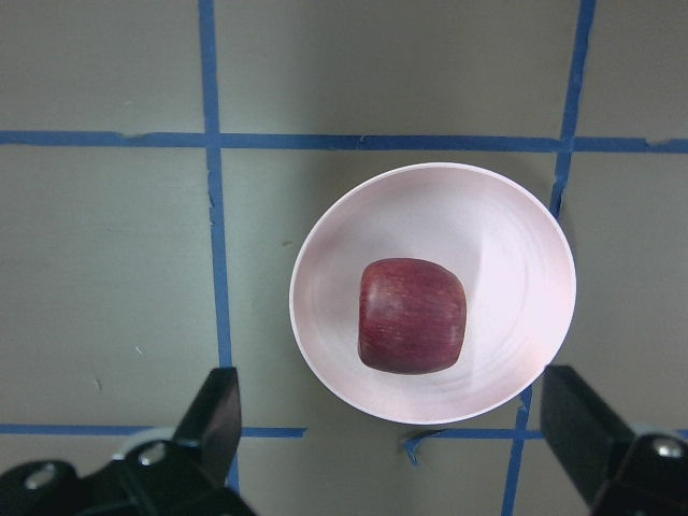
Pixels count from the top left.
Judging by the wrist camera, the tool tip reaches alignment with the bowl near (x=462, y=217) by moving up.
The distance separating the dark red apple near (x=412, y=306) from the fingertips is 5.5 inches.
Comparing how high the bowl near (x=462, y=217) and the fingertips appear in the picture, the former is higher.
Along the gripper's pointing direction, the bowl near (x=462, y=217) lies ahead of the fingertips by 7.8 inches.
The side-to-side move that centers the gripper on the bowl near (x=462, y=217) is 2.4 inches to the right.
